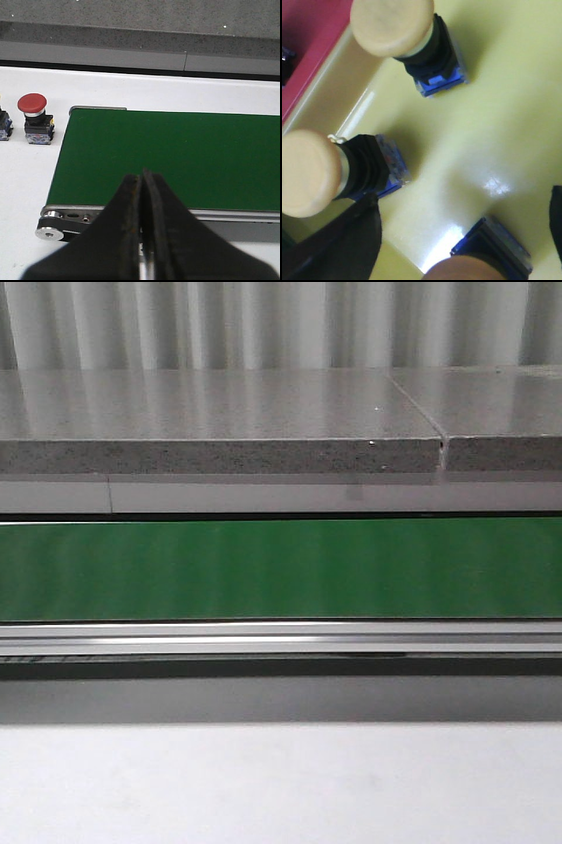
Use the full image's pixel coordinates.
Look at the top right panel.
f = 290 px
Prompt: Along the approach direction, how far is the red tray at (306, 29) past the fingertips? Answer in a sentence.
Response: The axial distance from the jaws to the red tray at (306, 29) is 143 mm.

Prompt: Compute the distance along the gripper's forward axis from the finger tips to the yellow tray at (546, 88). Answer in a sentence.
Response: The along-axis distance from the fingertips to the yellow tray at (546, 88) works out to 83 mm.

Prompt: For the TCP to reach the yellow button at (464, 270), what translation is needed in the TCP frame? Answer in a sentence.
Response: Using the gripper's own axes, the move from the fingertips to the yellow button at (464, 270) is 2 mm left, 4 mm down and 26 mm back.

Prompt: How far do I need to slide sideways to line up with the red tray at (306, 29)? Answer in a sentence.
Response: Lining my fingers up with the red tray at (306, 29) takes a sideways move of 126 mm left.

